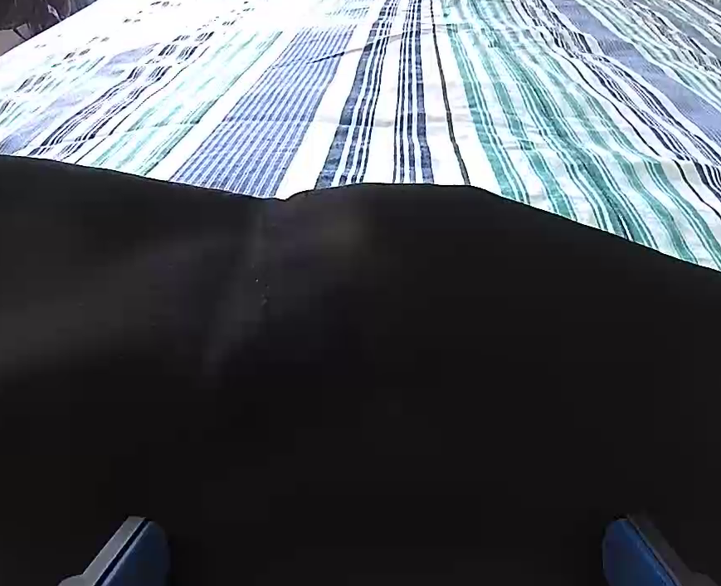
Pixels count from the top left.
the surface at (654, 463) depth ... 4.0 in.
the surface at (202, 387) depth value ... 4.6 in.
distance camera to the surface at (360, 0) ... 22.8 in.
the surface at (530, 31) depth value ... 19.1 in.
